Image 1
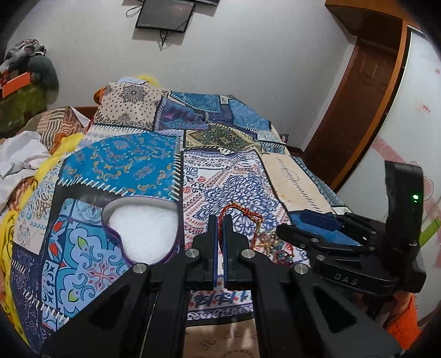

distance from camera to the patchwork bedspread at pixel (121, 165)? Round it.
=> Seen from the camera, the patchwork bedspread at pixel (121, 165) lies at a depth of 0.3 meters.
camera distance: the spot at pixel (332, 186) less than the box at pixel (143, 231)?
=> Nope
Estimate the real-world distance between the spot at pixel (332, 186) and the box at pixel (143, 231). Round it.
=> In the real scene, the spot at pixel (332, 186) and the box at pixel (143, 231) are separated by 1.4 meters, point to point.
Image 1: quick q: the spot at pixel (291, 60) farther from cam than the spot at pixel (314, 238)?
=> Yep
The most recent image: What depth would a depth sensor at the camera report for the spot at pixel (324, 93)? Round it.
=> Along the camera's viewing axis, the spot at pixel (324, 93) is 1.7 meters out.
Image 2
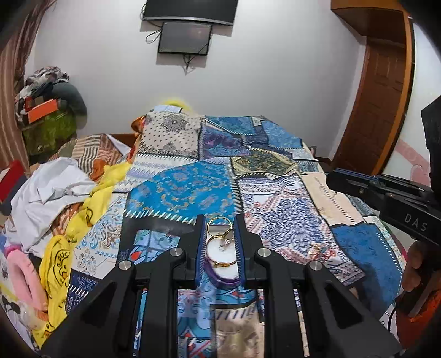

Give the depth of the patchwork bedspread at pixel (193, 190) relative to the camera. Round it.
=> In camera coordinates, the patchwork bedspread at pixel (193, 190) has a depth of 0.4 meters.
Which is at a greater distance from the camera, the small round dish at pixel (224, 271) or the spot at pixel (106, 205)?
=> Of the small round dish at pixel (224, 271) and the spot at pixel (106, 205), the more remote from the camera is the spot at pixel (106, 205).
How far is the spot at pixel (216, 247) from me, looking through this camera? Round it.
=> The distance from the camera to the spot at pixel (216, 247) is 0.2 meters.
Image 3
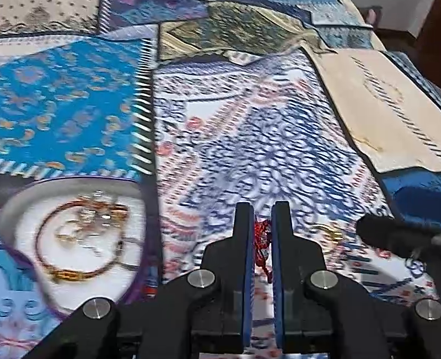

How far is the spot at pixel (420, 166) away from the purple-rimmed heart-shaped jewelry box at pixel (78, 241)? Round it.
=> Between the spot at pixel (420, 166) and the purple-rimmed heart-shaped jewelry box at pixel (78, 241), the distance is 0.3 meters.
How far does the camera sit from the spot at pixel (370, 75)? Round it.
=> The distance between the lens and the spot at pixel (370, 75) is 0.4 meters.
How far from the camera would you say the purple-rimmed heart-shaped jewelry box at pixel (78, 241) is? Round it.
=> From the lens, the purple-rimmed heart-shaped jewelry box at pixel (78, 241) is about 0.2 meters away.
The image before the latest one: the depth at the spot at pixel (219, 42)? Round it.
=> The distance from the camera to the spot at pixel (219, 42) is 1.1 meters.
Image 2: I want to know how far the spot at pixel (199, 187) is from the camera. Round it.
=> The spot at pixel (199, 187) sits 0.4 meters from the camera.
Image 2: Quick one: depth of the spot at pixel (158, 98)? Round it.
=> Relative to the camera, the spot at pixel (158, 98) sits at a depth of 1.3 meters.
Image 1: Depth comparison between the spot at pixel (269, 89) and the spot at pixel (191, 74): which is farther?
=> Between the spot at pixel (269, 89) and the spot at pixel (191, 74), the more distant from the lens is the spot at pixel (269, 89).
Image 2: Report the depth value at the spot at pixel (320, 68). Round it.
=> The spot at pixel (320, 68) is at a depth of 1.3 meters.
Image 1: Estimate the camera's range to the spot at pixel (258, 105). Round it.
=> The image puts the spot at pixel (258, 105) at a depth of 1.6 meters.
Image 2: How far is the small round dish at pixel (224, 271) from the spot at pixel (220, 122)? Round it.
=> Between the small round dish at pixel (224, 271) and the spot at pixel (220, 122), the distance is 0.7 meters.
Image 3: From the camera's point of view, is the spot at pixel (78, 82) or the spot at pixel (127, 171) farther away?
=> Of the spot at pixel (127, 171) and the spot at pixel (78, 82), the camera is farther from the spot at pixel (78, 82).
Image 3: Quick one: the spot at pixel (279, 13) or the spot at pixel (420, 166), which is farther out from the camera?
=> From the camera's viewpoint, the farther of the spot at pixel (420, 166) and the spot at pixel (279, 13) is the spot at pixel (279, 13).
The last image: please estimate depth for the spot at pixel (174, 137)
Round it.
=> Relative to the camera, the spot at pixel (174, 137) sits at a depth of 0.3 meters.
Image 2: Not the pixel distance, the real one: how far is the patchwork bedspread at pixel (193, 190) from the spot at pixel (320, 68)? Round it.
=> A straight line from the patchwork bedspread at pixel (193, 190) to the spot at pixel (320, 68) would be 1.9 meters long.
